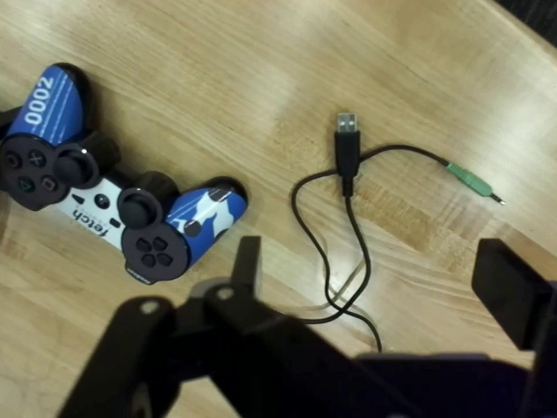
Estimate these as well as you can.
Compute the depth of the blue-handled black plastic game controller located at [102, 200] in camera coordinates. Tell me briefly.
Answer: It's 0.27 meters away.
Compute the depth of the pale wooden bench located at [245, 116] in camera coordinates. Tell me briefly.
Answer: It's 0.29 meters away.
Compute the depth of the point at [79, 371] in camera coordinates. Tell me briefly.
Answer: It's 0.38 meters away.
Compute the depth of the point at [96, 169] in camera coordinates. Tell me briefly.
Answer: It's 0.26 meters away.
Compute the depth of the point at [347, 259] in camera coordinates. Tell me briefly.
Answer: It's 0.32 meters away.
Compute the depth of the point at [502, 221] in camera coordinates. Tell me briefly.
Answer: It's 0.30 meters away.
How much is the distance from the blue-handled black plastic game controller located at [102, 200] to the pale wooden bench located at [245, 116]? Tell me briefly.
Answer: Looks like 0.11 meters.
